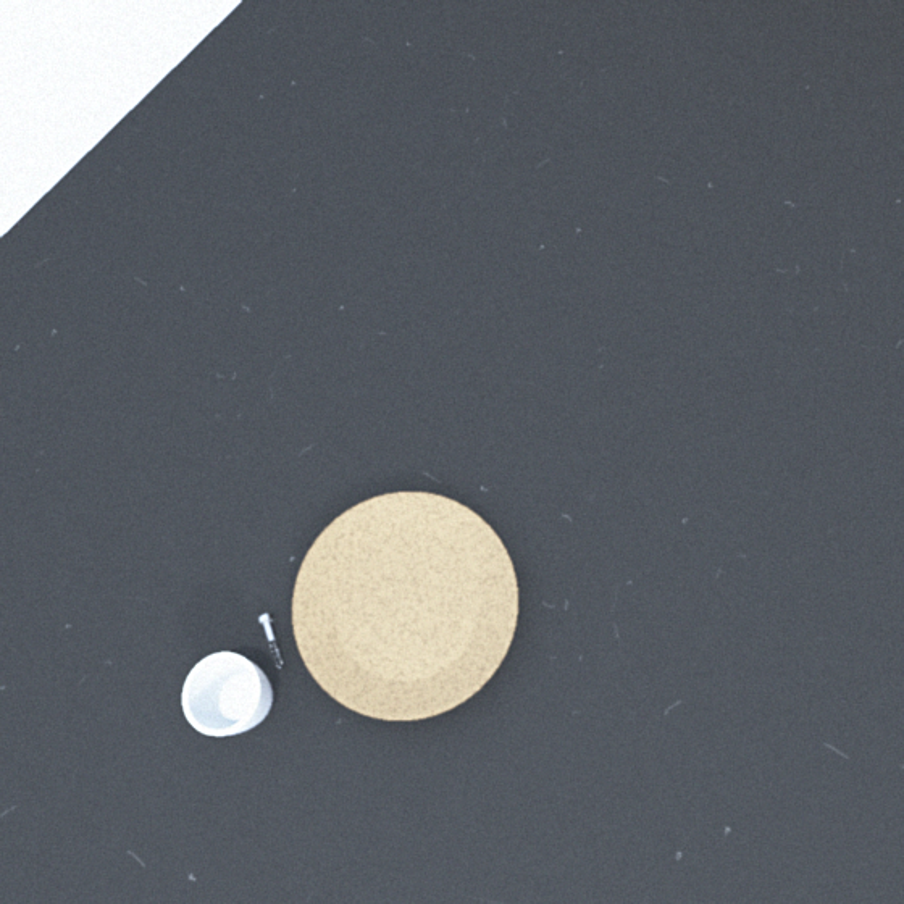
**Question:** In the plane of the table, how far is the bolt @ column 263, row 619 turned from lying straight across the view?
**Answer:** About 68 degrees.

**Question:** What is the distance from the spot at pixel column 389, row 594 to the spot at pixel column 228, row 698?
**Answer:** About 12.5 cm.

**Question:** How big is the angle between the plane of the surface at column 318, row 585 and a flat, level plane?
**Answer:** About 25 degrees.

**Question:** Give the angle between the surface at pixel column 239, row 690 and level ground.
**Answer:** About 0 degrees.

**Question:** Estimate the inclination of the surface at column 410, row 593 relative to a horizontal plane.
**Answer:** About 0 degrees.

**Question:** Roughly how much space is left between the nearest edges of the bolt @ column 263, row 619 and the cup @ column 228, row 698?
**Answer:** About 0.9 cm.

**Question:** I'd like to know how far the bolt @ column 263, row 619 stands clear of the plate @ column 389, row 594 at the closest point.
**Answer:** About 1.6 cm.

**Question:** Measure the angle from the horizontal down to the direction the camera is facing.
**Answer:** About 67 degrees.

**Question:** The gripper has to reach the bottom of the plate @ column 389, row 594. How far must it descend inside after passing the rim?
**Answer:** About 1.1 cm.

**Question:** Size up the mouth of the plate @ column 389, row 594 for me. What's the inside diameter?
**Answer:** About 14.7 cm.

